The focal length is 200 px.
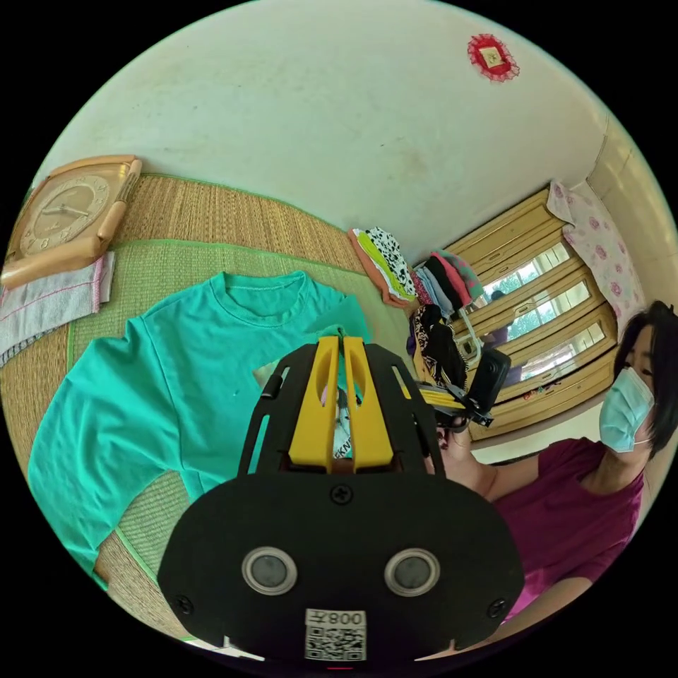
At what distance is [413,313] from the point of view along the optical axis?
1.115 meters

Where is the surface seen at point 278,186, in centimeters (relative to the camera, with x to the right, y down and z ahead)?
(-22.0, -55.6, 54.5)

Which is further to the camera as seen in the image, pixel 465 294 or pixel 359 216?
pixel 465 294

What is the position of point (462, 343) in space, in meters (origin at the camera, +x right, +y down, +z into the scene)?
(1.062, -0.011, 1.555)

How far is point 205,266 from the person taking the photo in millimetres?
344

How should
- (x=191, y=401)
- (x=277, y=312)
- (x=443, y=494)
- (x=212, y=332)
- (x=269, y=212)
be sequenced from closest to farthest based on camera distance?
(x=443, y=494) → (x=191, y=401) → (x=212, y=332) → (x=277, y=312) → (x=269, y=212)

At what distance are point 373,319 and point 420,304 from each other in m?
0.762

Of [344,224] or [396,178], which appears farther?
[344,224]

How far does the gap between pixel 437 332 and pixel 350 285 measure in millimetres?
492

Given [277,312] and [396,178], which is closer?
[277,312]

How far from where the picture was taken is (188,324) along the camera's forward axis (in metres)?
0.286

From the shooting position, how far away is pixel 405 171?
651mm

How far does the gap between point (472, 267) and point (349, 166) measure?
142.9cm

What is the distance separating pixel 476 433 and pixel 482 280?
4.921 feet

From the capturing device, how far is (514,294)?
128.3 centimetres

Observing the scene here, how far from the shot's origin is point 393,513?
0.042 m

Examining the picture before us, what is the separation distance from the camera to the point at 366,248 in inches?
33.36

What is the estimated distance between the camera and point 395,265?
2.656 ft

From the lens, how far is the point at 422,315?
0.976m

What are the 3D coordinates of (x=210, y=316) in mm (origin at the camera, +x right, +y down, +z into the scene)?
(-244, -52, 322)

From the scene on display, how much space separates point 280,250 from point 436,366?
0.784m

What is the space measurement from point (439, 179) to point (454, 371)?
3.236ft

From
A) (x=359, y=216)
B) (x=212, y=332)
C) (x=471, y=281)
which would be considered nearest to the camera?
(x=212, y=332)
